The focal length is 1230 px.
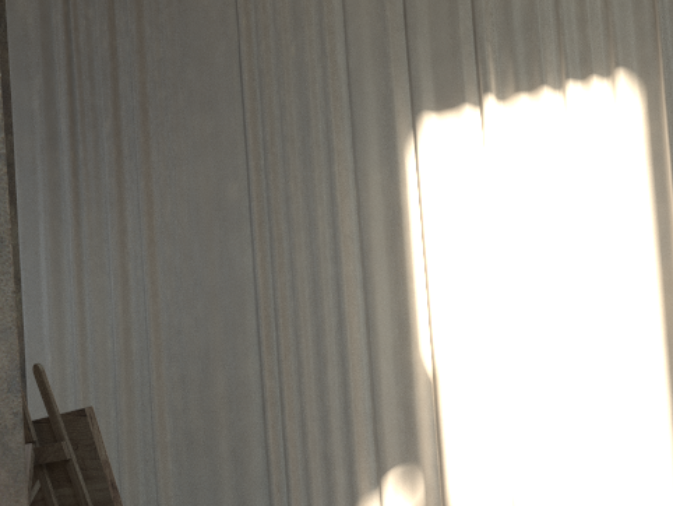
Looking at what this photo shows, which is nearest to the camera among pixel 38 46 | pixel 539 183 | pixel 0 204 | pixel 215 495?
pixel 0 204

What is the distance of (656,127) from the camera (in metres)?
9.71

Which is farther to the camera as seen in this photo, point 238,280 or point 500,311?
point 238,280

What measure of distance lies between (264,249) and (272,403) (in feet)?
4.43

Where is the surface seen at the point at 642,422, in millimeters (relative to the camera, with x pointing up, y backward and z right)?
(-1283, -9342, 2320)

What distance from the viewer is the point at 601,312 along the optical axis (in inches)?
378

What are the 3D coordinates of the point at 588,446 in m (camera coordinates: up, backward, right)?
(-1.49, -9.51, 1.96)

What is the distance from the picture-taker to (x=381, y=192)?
1054cm

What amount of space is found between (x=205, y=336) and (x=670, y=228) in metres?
4.05

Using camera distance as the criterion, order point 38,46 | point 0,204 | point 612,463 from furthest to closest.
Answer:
point 38,46
point 612,463
point 0,204

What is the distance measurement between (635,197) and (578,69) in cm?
114

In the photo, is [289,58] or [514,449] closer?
[514,449]

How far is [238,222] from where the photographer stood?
36.2ft

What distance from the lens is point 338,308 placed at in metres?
10.5

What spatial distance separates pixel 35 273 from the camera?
39.0 feet

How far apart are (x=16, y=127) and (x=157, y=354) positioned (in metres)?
2.80

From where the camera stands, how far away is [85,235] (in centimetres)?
1166

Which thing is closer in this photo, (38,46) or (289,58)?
(289,58)

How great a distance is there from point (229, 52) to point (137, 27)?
3.35 feet

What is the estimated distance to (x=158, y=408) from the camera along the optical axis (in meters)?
11.0

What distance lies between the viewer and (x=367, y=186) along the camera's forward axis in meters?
10.5

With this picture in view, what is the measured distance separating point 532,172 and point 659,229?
43.4 inches

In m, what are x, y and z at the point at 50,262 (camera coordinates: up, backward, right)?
(-0.08, -11.80, -2.73)
